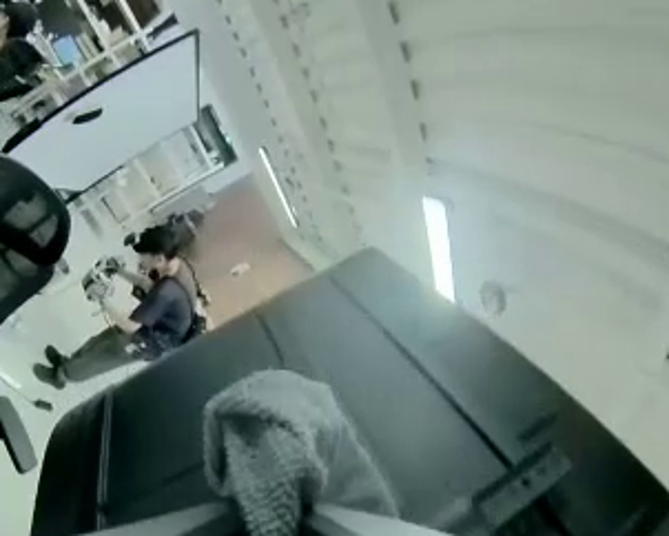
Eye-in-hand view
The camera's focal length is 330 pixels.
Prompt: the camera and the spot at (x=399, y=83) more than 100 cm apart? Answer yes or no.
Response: yes

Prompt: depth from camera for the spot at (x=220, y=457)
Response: 9 cm

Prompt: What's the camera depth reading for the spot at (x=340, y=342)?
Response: 46 cm

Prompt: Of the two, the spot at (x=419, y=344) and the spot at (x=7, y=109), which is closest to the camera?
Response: the spot at (x=419, y=344)

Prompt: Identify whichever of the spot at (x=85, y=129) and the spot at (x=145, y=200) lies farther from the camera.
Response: the spot at (x=145, y=200)

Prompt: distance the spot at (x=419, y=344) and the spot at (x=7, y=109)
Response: 494 cm

